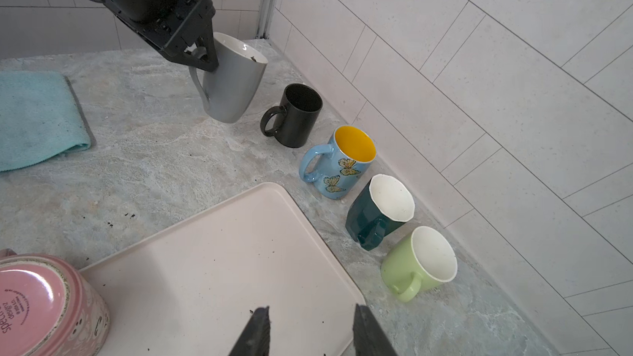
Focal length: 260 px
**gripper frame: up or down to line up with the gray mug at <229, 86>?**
up

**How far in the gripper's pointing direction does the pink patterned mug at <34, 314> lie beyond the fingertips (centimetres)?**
6.7 cm

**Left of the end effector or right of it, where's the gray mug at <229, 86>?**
left

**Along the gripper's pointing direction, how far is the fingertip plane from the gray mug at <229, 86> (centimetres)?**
31.2 cm

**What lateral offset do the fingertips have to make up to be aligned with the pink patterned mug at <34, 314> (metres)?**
0.205 m to the left

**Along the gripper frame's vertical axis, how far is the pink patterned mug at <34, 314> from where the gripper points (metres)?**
0.083 m down

